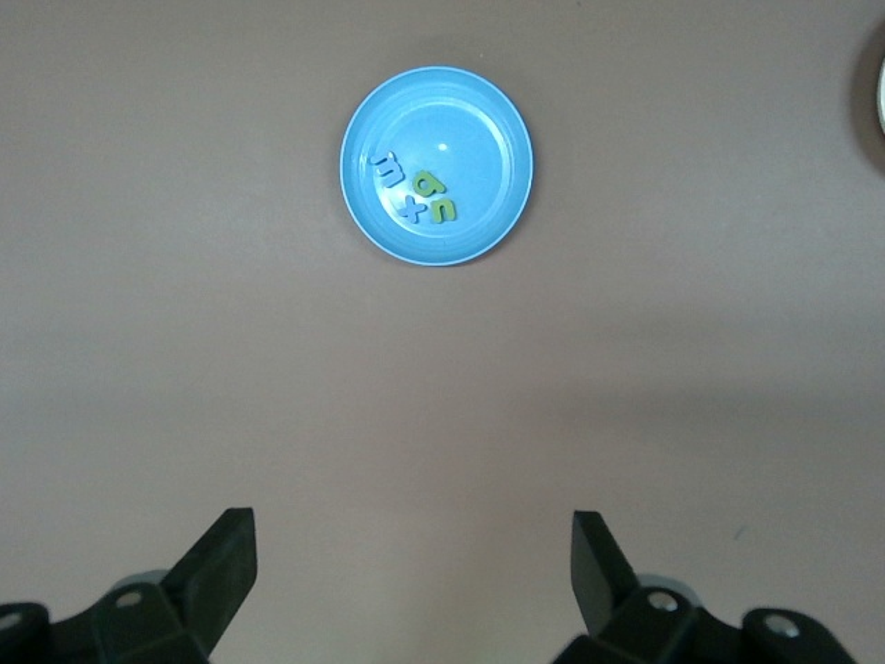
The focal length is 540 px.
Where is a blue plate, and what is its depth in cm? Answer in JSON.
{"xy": [437, 145], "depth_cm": 56.6}
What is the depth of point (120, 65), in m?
0.578
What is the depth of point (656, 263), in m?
0.573
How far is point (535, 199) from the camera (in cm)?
57.2
